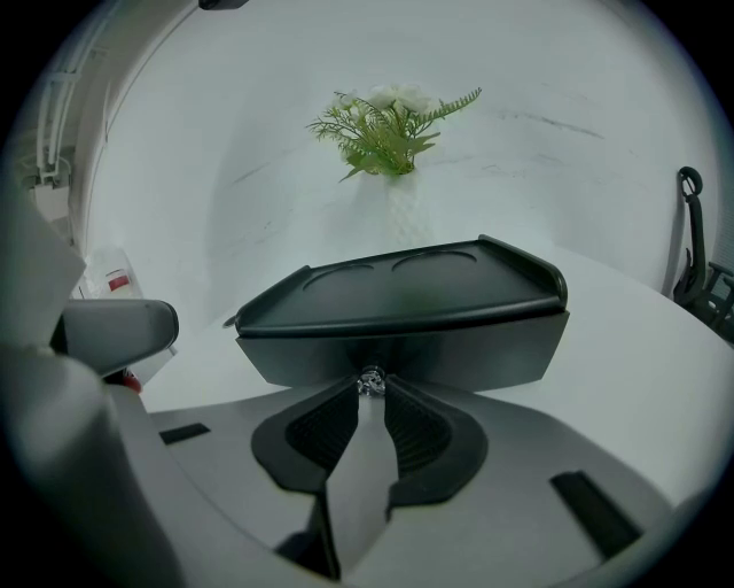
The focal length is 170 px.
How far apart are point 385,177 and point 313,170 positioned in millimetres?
172

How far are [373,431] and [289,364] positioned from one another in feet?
0.278

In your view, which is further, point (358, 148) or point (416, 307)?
point (358, 148)

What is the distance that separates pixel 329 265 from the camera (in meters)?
0.216

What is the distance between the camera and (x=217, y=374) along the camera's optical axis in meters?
0.188

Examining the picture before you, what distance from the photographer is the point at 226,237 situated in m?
0.356

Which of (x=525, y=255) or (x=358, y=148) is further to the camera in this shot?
(x=358, y=148)

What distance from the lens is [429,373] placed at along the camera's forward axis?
0.111 m

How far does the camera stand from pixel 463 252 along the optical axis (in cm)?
15.3

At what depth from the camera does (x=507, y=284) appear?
0.334 feet

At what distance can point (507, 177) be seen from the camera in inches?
9.98

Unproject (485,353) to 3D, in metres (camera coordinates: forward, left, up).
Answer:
(0.099, -0.077, -0.040)

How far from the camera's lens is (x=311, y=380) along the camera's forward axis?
13.1cm

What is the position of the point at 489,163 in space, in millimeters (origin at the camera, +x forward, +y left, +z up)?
(249, -231, 248)

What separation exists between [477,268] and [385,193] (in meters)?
0.170

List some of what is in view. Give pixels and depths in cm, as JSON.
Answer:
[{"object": "small shiny knob", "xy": [371, 380], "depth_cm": 10.5}]

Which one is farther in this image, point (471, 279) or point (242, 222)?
point (242, 222)

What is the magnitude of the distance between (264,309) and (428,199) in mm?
319
